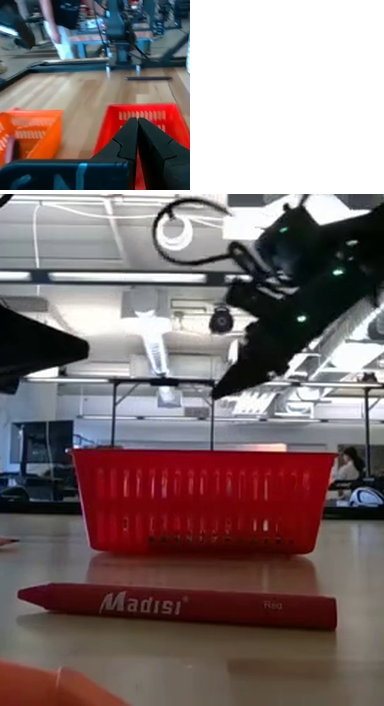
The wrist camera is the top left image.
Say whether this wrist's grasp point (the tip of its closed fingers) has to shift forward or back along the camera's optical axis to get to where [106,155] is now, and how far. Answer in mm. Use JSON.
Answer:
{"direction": "back", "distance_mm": 46}

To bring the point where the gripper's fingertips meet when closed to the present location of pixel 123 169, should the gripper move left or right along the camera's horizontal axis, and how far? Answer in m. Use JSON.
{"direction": "left", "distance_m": 0.023}

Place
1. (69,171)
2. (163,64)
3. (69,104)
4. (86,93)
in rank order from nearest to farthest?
(69,171), (69,104), (86,93), (163,64)

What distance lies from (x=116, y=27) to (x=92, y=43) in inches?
43.54

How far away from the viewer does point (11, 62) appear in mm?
4326

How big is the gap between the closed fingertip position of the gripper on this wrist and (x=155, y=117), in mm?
174

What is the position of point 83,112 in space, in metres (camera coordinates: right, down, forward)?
(-0.024, 0.038, 0.388)

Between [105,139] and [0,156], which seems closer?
[105,139]

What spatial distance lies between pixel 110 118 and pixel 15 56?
17.096 feet

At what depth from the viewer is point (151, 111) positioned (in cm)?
26.3

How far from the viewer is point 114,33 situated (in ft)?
1.833

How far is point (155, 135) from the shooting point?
0.073 meters

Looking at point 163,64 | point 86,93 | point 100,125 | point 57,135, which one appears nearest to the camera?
point 57,135

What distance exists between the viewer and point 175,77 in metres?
0.484

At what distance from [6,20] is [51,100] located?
242 mm

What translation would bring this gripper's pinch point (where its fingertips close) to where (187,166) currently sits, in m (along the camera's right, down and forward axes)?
(-0.005, -0.001, -0.066)

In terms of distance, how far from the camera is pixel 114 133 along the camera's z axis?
0.267 m

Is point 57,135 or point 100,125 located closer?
point 57,135

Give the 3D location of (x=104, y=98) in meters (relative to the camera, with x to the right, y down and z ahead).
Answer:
(0.026, 0.010, 0.430)

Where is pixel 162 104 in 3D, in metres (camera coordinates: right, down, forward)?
(0.107, 0.016, 0.258)

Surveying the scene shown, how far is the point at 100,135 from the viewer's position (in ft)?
0.720

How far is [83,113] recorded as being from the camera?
14.97 inches

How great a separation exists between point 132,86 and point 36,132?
271mm

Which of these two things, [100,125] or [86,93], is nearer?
[100,125]

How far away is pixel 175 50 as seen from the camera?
544 mm

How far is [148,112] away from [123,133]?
20.1 centimetres

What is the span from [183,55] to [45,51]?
16.133 ft
